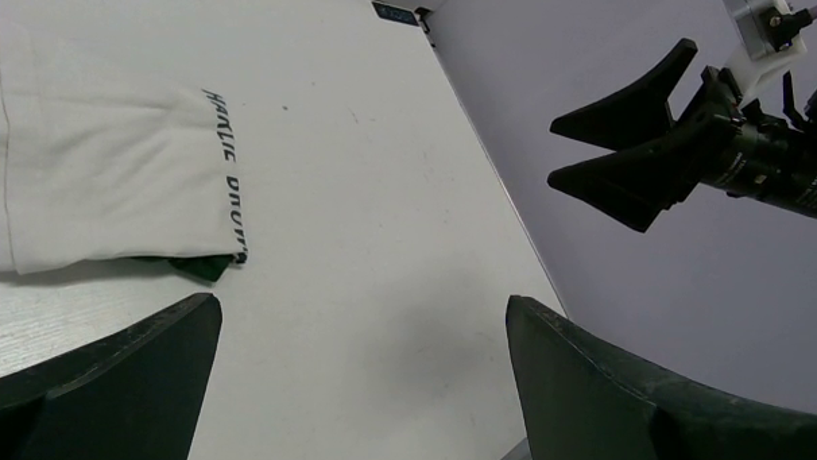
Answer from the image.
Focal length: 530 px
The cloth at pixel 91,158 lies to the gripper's left.
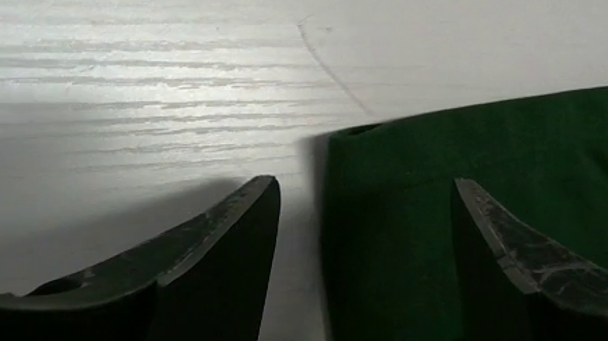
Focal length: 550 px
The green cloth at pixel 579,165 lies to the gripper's right.
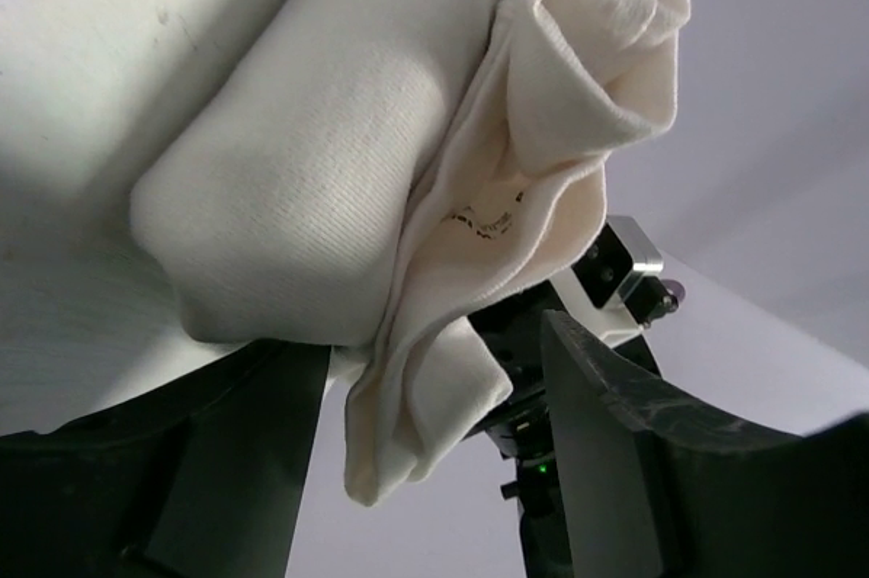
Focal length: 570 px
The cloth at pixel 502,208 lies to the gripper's right.
